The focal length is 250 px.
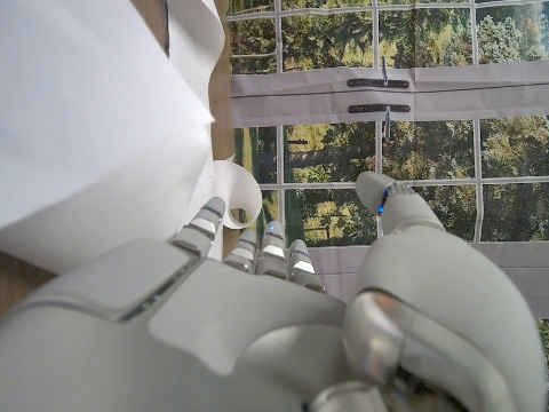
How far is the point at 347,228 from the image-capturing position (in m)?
0.49

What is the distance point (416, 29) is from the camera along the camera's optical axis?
48.6 centimetres

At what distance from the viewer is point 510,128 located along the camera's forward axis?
0.44m

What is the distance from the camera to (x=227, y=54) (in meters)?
0.54

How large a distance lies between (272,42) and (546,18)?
0.55 m

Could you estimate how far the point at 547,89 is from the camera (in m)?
0.43

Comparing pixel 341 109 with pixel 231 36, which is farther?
pixel 231 36

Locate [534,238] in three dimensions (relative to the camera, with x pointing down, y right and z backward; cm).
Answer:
(5.9, 51.8, -43.0)

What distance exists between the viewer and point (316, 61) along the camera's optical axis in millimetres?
519

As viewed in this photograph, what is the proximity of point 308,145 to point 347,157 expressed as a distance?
0.08 metres

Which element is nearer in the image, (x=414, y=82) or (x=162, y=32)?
(x=162, y=32)

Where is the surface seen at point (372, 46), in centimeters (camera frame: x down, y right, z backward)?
(-29.9, 20.0, -50.0)

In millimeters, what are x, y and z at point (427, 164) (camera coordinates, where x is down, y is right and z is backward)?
(-78, 306, -470)

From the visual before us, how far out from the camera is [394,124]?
19.04 inches

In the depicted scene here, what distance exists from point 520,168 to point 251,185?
524mm

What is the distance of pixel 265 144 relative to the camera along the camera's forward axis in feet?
1.74

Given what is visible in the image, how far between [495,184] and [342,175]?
307mm

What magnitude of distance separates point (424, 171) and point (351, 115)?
0.592 feet

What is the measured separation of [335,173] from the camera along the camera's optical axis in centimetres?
50.6

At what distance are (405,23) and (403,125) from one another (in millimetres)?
193
